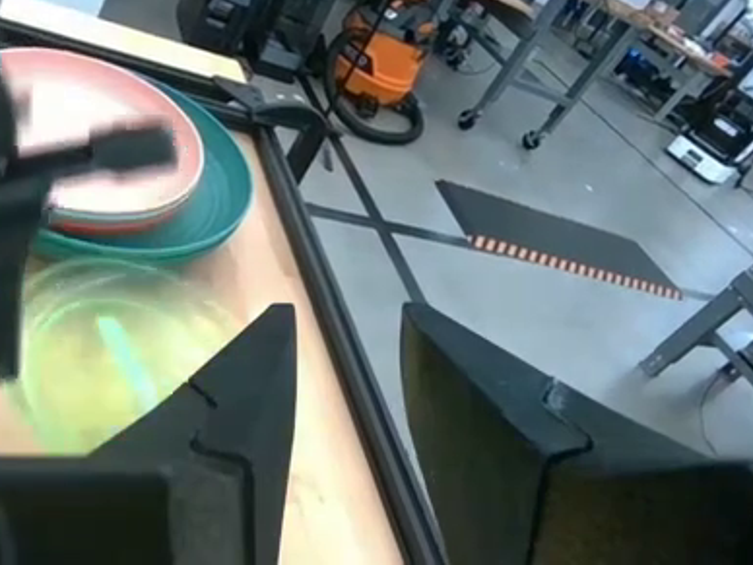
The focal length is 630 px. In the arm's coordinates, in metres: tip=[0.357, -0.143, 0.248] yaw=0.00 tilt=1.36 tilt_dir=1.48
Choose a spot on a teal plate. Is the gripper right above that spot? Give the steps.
Teal plate: at (179, 241)
Where the gripper would land: below the image
Offset right in the image ≈ -0.001 m
Offset up in the image ≈ 0.303 m
Image right, in the arm's axes = (cos(yaw), sin(yaw)) = (cos(0.00), sin(0.00)) = (1.000, 0.000)
Image up, in the arm's axes = (-sin(yaw), cos(yaw)) = (0.000, 1.000)
Move = offset right * image right + offset up * image up = -0.001 * (1.000, 0.000) + 0.303 * (0.000, 1.000) = (-0.001, 0.303) m
New position = tip + move = (0.357, -0.143) + (-0.001, 0.303) = (0.356, 0.160) m
Length of the move = sqrt((-0.001)^2 + 0.303^2) = 0.303 m
Lined up (within 0.02 m)? 0.303 >= 0.02, so no
